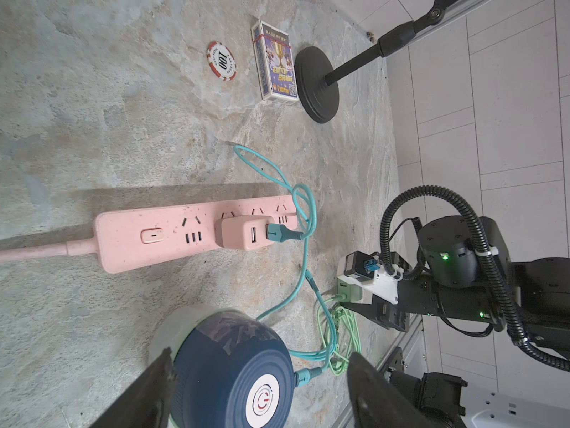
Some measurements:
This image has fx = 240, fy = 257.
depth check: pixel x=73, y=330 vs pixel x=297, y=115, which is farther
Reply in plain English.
Looking at pixel x=73, y=330 and pixel x=297, y=115, the one further back is pixel x=297, y=115.
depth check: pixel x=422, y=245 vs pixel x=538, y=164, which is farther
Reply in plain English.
Looking at pixel x=422, y=245 and pixel x=538, y=164, the one further back is pixel x=538, y=164.
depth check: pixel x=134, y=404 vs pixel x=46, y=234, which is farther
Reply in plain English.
Looking at pixel x=134, y=404 and pixel x=46, y=234, the one further back is pixel x=46, y=234.
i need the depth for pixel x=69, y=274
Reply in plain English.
From the look of it, pixel x=69, y=274 is 16.0 centimeters from the camera.
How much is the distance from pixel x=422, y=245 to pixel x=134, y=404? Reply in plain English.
Straight-line distance, pixel x=422, y=245 to pixel x=134, y=404: 31.2 centimeters.
